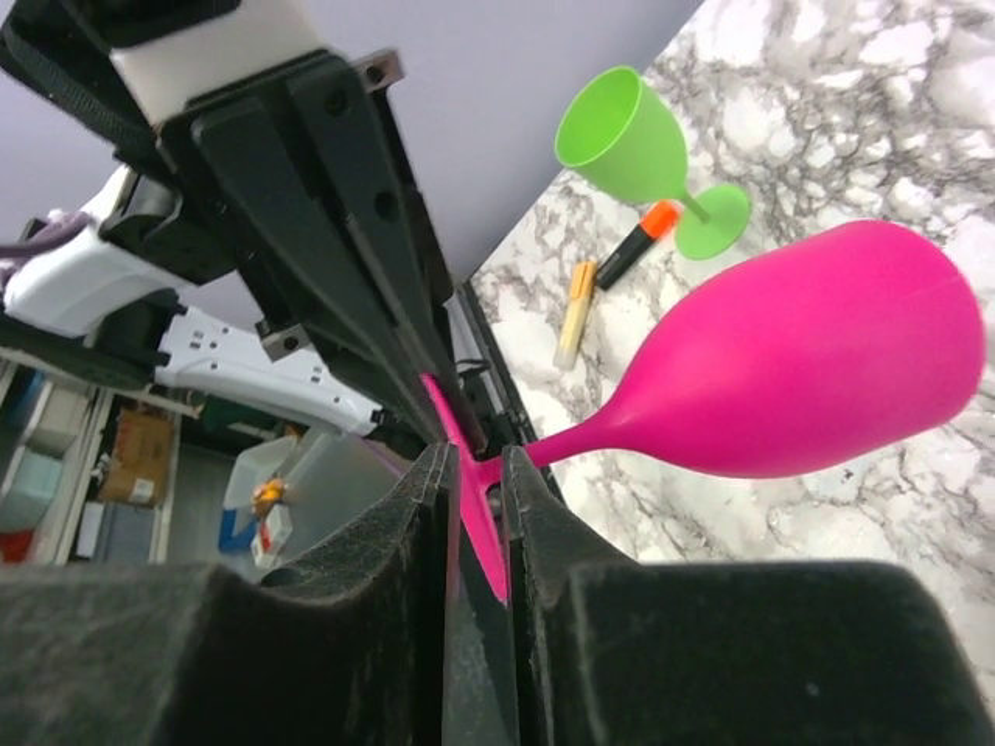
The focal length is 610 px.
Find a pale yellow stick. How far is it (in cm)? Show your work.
Position in the image: (577, 311)
Edges: (563, 369), (588, 262)
Span in the image = √((588 − 563)² + (369 − 262)²) = 110 px
Physical span ≈ 11.7 cm
Depth = focal length × physical span / span in the image = 610 × 11.7 / 110 = 64.9 cm
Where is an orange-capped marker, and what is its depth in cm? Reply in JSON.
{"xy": [635, 249], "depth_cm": 60.2}
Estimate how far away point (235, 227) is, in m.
0.194
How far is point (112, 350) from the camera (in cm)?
47.8
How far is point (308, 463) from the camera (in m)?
1.006
